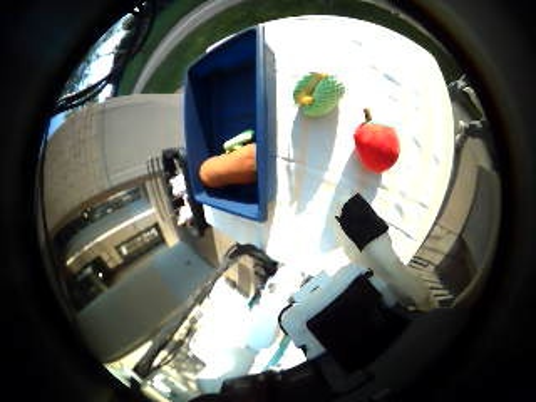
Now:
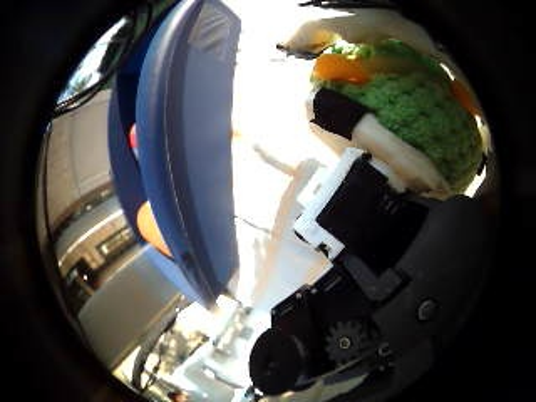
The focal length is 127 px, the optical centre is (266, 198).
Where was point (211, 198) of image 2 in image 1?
[270, 134]
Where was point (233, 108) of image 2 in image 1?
[276, 99]
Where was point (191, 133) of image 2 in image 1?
[267, 103]
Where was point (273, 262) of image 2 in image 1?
[301, 187]
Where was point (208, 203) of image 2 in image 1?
[269, 135]
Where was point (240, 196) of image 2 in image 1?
[280, 143]
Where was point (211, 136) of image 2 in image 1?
[271, 108]
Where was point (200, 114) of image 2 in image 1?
[268, 97]
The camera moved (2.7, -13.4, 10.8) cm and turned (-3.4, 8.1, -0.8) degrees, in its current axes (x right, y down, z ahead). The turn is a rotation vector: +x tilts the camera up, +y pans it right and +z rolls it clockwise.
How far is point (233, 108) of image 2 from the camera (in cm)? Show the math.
In image 1: (276, 99)
Lens distortion: too large to triangulate
Depth by eye ~ 11.0 cm
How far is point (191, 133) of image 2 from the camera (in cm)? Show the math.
In image 1: (267, 103)
Lens distortion: too large to triangulate
Depth by eye ~ 7.1 cm
